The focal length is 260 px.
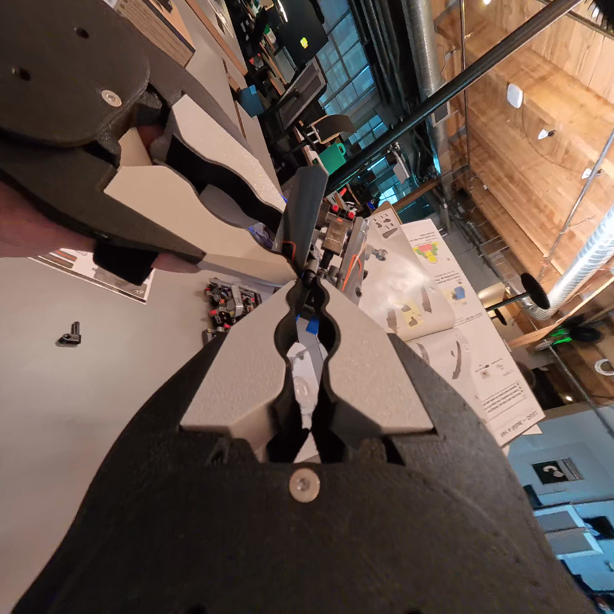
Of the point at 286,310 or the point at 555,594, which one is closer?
the point at 555,594

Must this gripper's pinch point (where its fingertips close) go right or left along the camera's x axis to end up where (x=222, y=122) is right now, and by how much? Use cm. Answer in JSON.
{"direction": "left", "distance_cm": 4.3}

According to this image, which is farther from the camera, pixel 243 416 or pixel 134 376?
pixel 134 376

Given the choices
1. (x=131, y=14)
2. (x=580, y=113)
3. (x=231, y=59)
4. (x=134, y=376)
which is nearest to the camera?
(x=134, y=376)

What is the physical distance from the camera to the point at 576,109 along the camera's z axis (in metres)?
2.869

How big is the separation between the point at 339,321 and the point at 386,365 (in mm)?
26

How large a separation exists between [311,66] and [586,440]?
7396 mm

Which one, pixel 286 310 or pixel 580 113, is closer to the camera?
pixel 286 310

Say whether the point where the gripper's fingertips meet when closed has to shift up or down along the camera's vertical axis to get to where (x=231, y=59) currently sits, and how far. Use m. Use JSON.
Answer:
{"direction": "up", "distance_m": 1.296}

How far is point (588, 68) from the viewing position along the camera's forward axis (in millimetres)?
2743

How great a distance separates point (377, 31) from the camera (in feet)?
16.397

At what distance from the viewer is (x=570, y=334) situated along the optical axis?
4930 mm

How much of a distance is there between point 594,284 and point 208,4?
5231mm

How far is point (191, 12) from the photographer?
1.148 m

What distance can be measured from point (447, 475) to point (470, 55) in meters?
5.877

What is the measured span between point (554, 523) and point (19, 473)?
1561 mm

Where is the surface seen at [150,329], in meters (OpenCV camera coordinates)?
(-0.197, 0.028, 0.324)

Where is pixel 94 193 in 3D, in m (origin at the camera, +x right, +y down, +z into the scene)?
(-0.075, -0.040, 0.091)

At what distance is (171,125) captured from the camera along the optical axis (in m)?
0.115

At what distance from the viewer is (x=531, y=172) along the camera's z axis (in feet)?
13.228

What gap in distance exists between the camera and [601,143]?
268.5cm

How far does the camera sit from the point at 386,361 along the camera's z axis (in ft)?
0.271

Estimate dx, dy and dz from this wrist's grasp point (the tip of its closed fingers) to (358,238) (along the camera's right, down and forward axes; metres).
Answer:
(0.043, -0.043, 0.066)

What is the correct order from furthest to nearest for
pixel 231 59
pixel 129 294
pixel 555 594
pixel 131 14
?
pixel 231 59 → pixel 131 14 → pixel 129 294 → pixel 555 594

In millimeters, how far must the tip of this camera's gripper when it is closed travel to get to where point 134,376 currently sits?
248

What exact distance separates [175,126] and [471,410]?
157 millimetres

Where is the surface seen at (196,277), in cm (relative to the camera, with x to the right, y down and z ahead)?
(-18.4, -4.9, 42.9)
